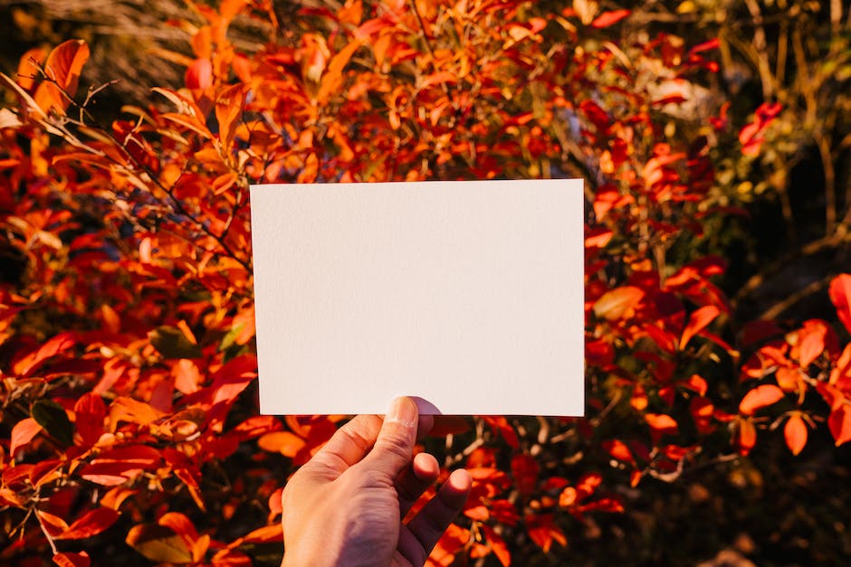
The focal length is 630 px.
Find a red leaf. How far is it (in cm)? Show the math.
Position in the image: (62, 75)
Endpoints: (44, 111), (78, 40)
Size in the image = sqrt((78 - 44)^2 + (111 - 40)^2) = 79 px
Actual size ≈ 5.2 cm
Depth = focal length * actual size / size in the image = 630 * 5.2 / 79 = 41.5 cm
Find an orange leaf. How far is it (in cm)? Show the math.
Position in the image: (120, 465)
Endpoints: (80, 475), (159, 454)
Size in the image = sqrt((159 - 80)^2 + (475 - 454)^2) = 82 px
Actual size ≈ 5.7 cm
Depth = focal length * actual size / size in the image = 630 * 5.7 / 82 = 43.8 cm
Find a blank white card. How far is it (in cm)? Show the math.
Position in the image: (419, 296)
Endpoints: (256, 293), (582, 298)
Size in the image = sqrt((582 - 256)^2 + (298 - 293)^2) = 326 px
Actual size ≈ 22.8 cm
Depth = focal length * actual size / size in the image = 630 * 22.8 / 326 = 44.1 cm
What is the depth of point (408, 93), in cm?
63.7
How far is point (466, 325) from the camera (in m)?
0.44
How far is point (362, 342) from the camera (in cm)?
44.9
